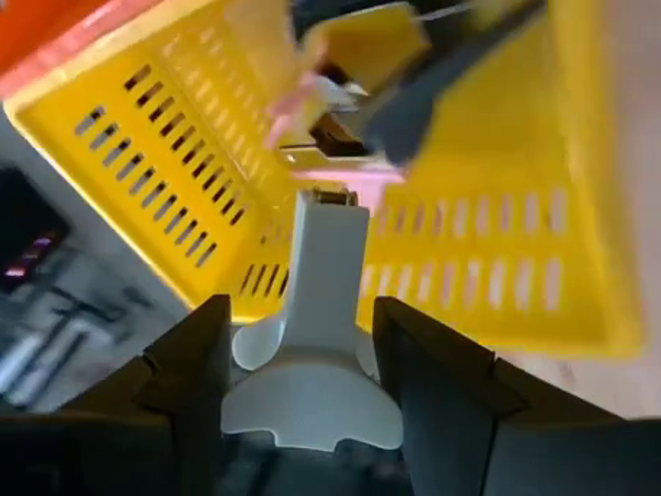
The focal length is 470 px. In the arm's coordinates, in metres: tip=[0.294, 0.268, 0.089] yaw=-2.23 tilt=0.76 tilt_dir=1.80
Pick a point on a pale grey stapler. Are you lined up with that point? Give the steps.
Pale grey stapler: pixel (316, 335)
Where the gripper would land, going straight down: (432, 130)
Offset right in the picture ≈ 0.004 m
Offset up in the picture ≈ 0.016 m, after correcting for the viewing angle (in raw pixels, the point is below the landing spot)
Picture right, in the arm's axes = (cos(yaw), sin(yaw)) = (cos(-2.23), sin(-2.23)) = (-0.612, -0.790)
Picture up, in the arm's axes = (-sin(yaw), cos(yaw)) = (0.790, -0.612)
Move = offset right · picture right + offset up · picture up = 0.004 · (-0.612, -0.790) + 0.016 · (0.790, -0.612) = (0.010, -0.013) m
New position = tip + move = (0.294, 0.268) + (0.010, -0.013) = (0.304, 0.255) m
Distance to move = √(0.010² + (-0.013)²) = 0.016 m
Lined up (within 0.02 m)? 0.016 < 0.02, so yes
